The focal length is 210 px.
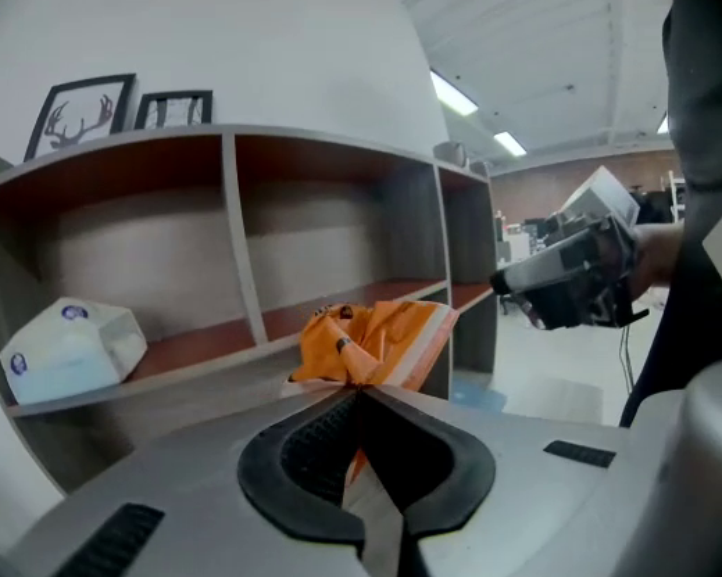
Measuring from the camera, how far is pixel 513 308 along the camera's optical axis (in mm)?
2622

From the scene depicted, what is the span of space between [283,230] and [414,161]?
0.235m

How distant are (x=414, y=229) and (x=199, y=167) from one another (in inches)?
13.85

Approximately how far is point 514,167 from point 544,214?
1102mm

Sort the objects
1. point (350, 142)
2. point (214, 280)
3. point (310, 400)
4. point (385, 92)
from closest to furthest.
point (310, 400) < point (350, 142) < point (214, 280) < point (385, 92)

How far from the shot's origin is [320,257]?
353 millimetres

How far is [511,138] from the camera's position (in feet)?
7.519

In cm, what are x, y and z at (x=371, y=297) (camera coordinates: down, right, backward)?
(1.4, 1.6, -31.2)

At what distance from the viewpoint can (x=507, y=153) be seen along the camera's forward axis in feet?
10.533

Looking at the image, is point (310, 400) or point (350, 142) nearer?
point (310, 400)

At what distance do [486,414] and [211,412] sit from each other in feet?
1.213

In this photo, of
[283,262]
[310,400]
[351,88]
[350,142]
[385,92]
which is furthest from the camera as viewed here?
[385,92]

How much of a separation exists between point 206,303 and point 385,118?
0.532 meters

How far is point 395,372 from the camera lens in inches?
4.50

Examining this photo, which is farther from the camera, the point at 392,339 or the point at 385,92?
the point at 385,92

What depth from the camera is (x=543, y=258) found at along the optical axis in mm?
145

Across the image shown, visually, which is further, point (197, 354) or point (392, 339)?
point (197, 354)

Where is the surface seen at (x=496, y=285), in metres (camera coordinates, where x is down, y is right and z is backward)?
(-0.003, 0.122, -0.172)

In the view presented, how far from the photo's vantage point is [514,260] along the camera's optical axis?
2.094 metres

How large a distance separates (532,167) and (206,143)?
5.079 metres

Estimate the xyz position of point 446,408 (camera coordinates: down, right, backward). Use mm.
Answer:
(51, 36, -79)

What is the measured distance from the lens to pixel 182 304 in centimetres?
23.4

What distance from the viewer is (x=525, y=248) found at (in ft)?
6.599
